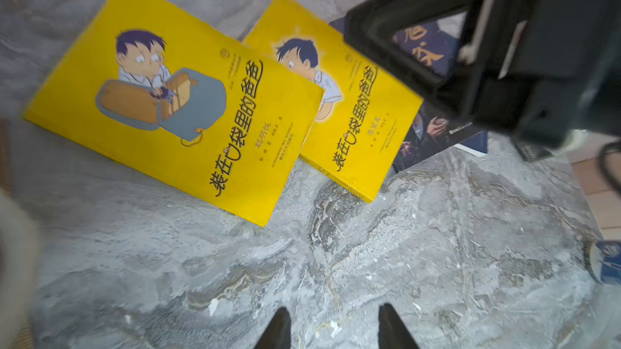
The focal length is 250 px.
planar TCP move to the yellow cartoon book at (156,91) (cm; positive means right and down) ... [-17, -5]
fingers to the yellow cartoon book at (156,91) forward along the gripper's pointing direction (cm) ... 18
